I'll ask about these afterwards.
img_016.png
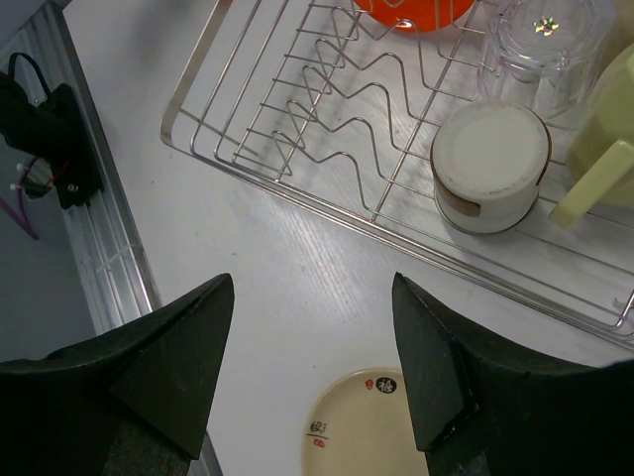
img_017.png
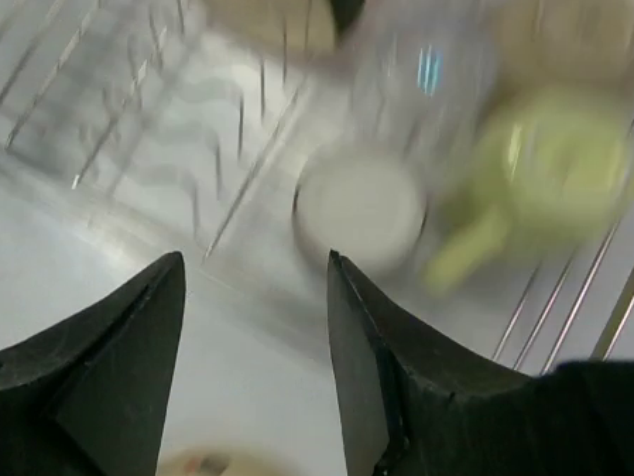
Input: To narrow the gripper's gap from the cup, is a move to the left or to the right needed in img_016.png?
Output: Right
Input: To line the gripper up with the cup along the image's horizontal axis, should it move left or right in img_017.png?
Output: Right
